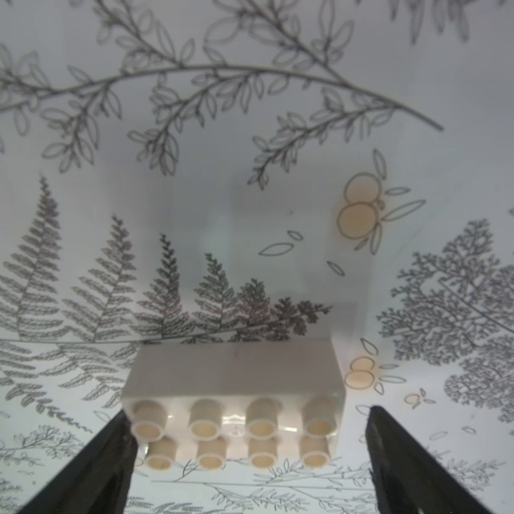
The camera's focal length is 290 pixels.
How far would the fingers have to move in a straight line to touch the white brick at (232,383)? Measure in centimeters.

~2.3 centimeters

